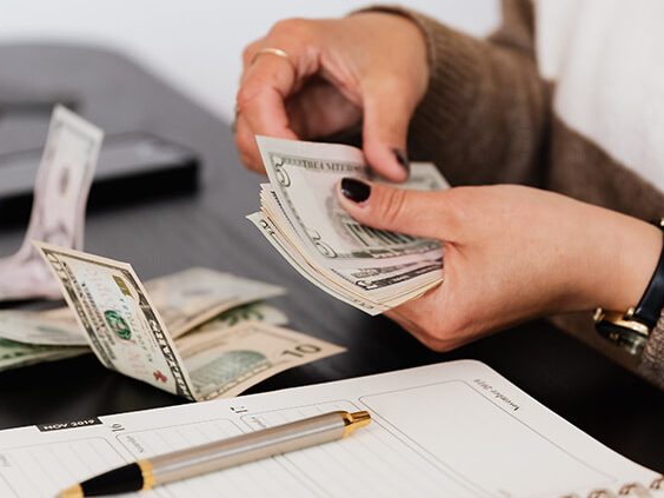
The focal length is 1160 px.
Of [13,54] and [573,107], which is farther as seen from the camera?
[13,54]

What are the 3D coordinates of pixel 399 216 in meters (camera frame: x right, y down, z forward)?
(0.05, -0.02, 0.81)

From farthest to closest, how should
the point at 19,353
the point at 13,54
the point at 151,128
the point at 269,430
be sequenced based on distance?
the point at 13,54, the point at 151,128, the point at 19,353, the point at 269,430

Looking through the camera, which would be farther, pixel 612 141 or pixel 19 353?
pixel 612 141

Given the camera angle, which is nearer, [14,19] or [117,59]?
[117,59]

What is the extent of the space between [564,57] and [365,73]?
30 cm

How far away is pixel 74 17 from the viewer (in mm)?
2456

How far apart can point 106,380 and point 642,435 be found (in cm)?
35

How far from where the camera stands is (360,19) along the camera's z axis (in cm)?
110

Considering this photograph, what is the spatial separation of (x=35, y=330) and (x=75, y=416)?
0.11 meters

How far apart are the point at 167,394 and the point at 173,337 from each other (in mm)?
72

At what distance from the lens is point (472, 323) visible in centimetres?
80

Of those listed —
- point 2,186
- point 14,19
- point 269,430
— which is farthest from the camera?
point 14,19

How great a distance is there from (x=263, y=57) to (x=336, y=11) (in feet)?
5.59

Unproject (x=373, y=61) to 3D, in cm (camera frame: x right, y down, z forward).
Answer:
(4, -17, 105)

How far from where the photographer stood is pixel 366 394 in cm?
73

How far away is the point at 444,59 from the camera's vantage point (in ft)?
3.71

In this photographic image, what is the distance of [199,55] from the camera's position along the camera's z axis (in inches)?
103

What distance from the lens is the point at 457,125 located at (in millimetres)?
1176

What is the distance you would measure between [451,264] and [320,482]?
9.5 inches

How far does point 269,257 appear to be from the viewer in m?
1.02

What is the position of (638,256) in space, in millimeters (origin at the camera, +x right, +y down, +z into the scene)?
(217, 5, 821)

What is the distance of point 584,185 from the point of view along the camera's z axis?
45.6 inches
